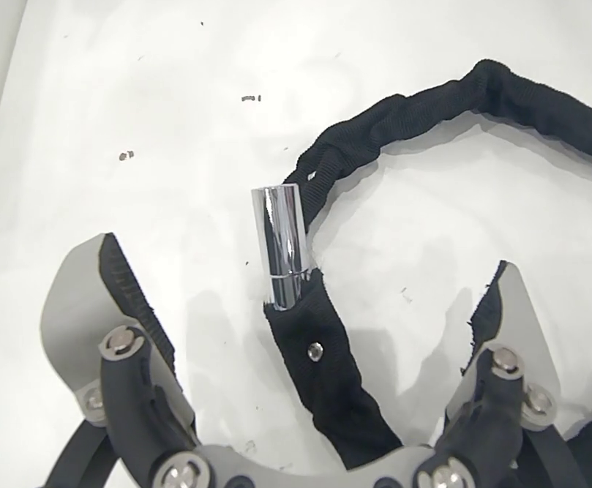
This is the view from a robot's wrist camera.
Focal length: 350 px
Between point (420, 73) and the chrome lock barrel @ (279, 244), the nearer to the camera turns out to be the chrome lock barrel @ (279, 244).
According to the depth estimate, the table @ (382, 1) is 0.210 m from the camera.
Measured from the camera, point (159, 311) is 0.173 m away.
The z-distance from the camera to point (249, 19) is 0.227 m.
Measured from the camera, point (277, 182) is 0.183 m away.
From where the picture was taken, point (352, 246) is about 0.165 m away.
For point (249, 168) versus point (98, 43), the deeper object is point (98, 43).
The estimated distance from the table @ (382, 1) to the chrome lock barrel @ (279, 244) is 0.182 m.
